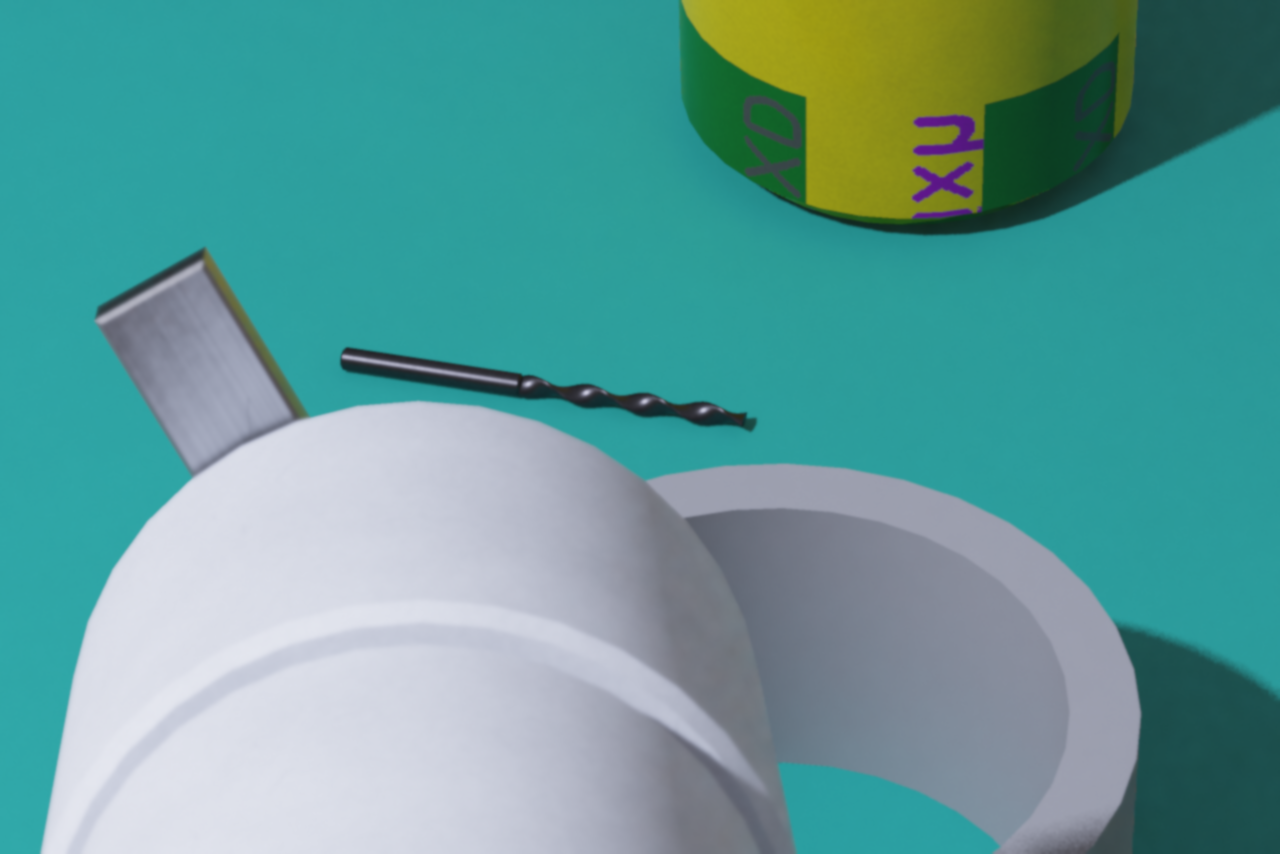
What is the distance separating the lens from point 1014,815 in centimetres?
63.7

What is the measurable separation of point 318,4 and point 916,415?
0.486 ft

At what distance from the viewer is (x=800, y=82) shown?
0.730 meters

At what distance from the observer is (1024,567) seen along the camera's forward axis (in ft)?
2.022

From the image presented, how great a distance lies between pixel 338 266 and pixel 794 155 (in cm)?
7.5

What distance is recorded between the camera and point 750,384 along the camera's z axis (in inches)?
28.38

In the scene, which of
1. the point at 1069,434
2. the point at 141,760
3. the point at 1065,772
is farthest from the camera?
the point at 1069,434

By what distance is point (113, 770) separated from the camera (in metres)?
0.404

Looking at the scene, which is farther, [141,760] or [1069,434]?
[1069,434]

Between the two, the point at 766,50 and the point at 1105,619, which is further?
the point at 766,50

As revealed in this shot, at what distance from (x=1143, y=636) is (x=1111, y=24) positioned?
0.113 m

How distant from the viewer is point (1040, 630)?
0.608 m

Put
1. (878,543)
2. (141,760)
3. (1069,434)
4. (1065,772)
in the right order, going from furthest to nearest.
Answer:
(1069,434)
(878,543)
(1065,772)
(141,760)

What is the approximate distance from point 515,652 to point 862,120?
338 millimetres

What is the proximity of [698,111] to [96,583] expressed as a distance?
134 millimetres

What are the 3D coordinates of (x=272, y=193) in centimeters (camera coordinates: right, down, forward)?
(-6.0, -3.8, 76.0)

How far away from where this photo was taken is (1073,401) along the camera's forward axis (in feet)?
2.348

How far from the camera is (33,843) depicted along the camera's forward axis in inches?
25.57

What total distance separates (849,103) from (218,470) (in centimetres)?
28.9

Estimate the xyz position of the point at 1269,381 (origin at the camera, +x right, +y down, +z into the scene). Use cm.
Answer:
(9.7, -0.7, 71.8)

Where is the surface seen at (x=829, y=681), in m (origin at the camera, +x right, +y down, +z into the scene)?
(0.026, 0.035, 0.646)

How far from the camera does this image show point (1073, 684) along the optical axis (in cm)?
59.9
